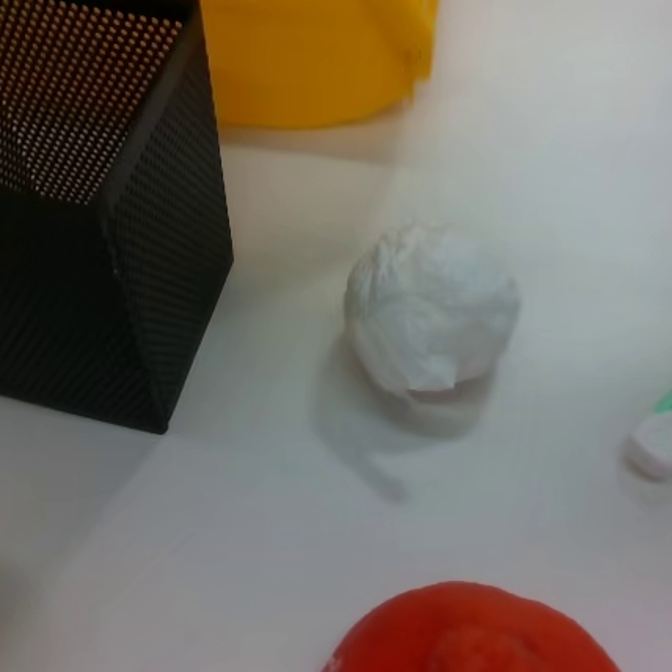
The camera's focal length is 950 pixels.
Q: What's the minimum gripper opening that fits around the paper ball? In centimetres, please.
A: 5.0
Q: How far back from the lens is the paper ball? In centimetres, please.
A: 27.2
